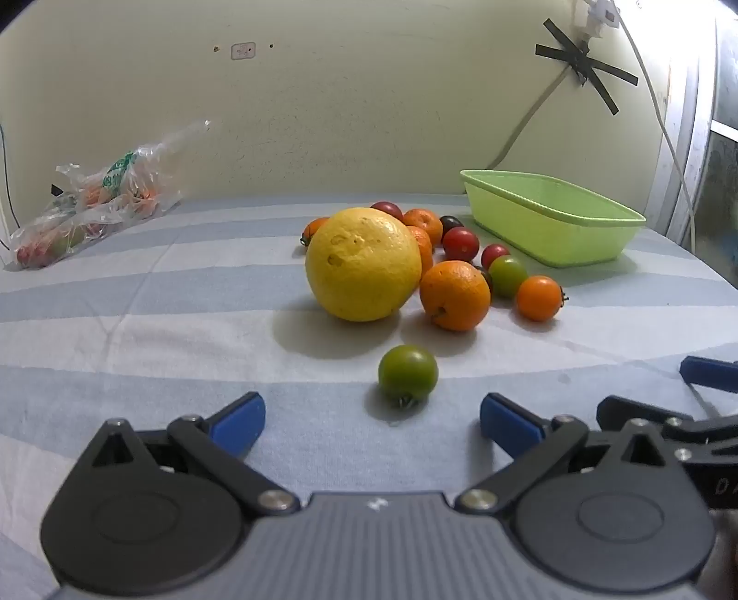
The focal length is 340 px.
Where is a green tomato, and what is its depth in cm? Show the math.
Pixel: (408, 369)
Opposite edges: (388, 397), (426, 350)
Apparent size = sqrt((426 - 388)^2 + (397 - 350)^2) = 60 px
True size: about 2.7 cm
Depth = focal length * true size / apparent size = 340 * 2.7 / 60 = 15.3 cm
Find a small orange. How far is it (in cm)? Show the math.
Pixel: (455, 292)
Opposite edges: (434, 265), (476, 325)
Apparent size = sqrt((476 - 434)^2 + (325 - 265)^2) = 73 px
True size: about 4.1 cm
Depth = focal length * true size / apparent size = 340 * 4.1 / 73 = 19.1 cm
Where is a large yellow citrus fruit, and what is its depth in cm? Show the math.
Pixel: (362, 261)
Opposite edges: (322, 305), (403, 224)
Apparent size = sqrt((403 - 322)^2 + (305 - 224)^2) = 115 px
True size: about 6.4 cm
Depth = focal length * true size / apparent size = 340 * 6.4 / 115 = 18.9 cm
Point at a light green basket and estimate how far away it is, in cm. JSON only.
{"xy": [562, 224], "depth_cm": 24.0}
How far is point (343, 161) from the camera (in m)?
0.441
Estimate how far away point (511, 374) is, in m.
0.170
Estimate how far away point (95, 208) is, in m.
0.306
